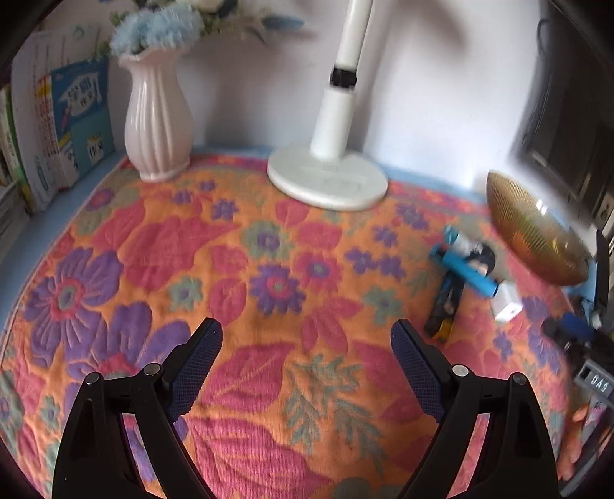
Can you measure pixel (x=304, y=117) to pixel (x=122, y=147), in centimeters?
Between pixel (x=304, y=117) and pixel (x=122, y=147), the distance is 36 centimeters.
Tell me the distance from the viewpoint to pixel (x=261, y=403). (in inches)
Pixel (x=261, y=403) lies at roughly 4 inches from the camera.
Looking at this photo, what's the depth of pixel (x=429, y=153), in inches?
Looking through the camera, pixel (x=429, y=153) is about 15 inches away.
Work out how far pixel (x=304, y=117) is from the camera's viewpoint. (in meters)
The estimated depth of pixel (x=304, y=117) from the camera is 0.33 meters.
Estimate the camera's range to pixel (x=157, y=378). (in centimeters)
Along the camera's viewing axis, pixel (x=157, y=378) is 6 centimeters out.
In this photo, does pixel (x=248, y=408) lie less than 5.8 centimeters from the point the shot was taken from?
no
